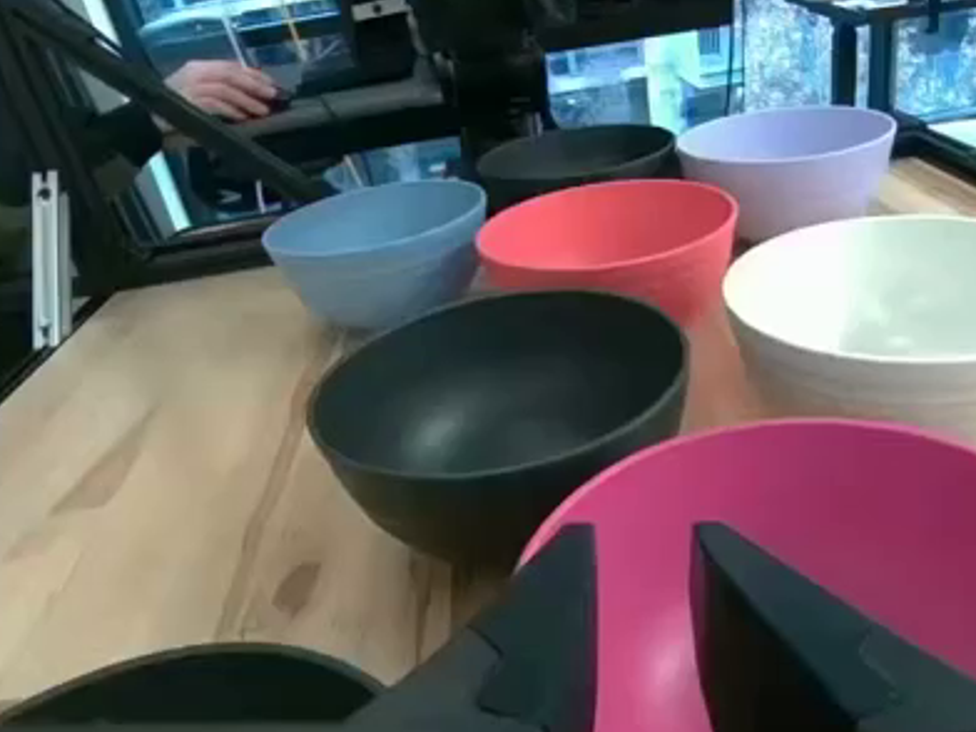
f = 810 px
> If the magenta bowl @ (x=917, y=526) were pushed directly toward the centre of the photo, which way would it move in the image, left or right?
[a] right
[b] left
[b]
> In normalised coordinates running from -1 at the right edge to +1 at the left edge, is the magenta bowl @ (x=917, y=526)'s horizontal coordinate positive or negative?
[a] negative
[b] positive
[a]
